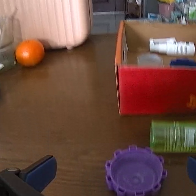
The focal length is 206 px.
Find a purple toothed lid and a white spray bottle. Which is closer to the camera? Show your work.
Purple toothed lid: at (135, 177), depth ≈ 18.1 cm
White spray bottle: at (171, 46), depth ≈ 41.2 cm
Compare the depths: 18.1 < 41.2
Closer: purple toothed lid
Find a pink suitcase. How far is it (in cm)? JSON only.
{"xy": [35, 2], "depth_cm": 38.6}
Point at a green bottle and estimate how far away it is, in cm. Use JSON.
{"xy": [189, 136], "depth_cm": 19.7}
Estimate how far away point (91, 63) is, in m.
0.40
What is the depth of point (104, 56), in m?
0.43
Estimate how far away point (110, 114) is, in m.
0.27
